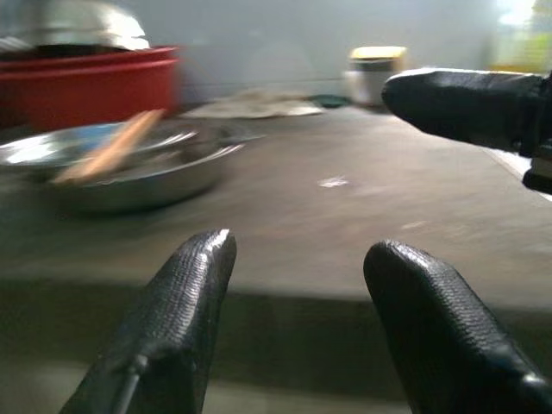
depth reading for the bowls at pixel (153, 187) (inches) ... 9.4
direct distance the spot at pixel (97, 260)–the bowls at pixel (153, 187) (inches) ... 2.4
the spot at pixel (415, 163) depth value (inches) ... 11.9
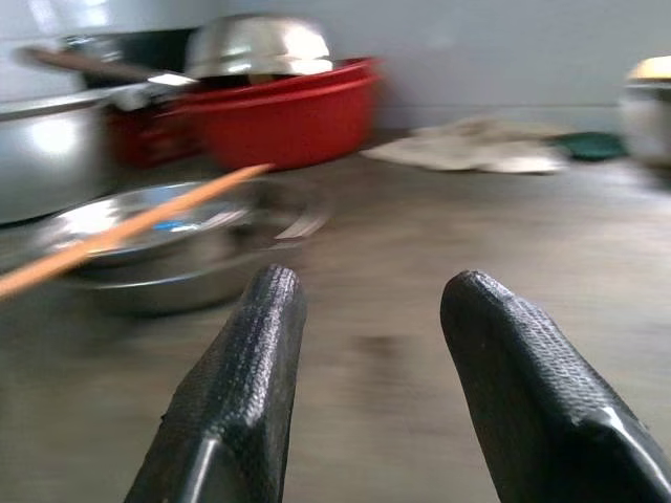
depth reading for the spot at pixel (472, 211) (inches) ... 13.2
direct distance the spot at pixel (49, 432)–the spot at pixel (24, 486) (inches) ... 1.0
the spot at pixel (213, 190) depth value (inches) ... 11.9
